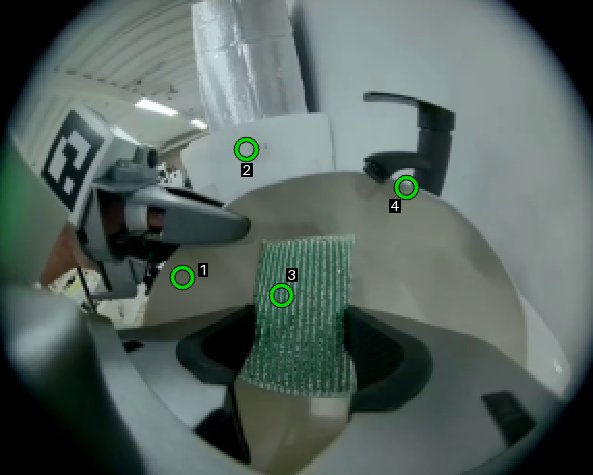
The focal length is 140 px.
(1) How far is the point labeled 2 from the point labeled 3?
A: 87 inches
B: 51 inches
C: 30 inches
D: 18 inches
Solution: D
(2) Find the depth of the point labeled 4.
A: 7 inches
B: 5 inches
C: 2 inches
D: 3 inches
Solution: B
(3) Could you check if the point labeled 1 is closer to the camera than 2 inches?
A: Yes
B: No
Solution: B
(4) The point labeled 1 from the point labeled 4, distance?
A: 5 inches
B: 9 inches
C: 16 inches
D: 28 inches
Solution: B
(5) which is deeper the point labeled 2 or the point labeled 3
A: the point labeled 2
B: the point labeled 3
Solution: A
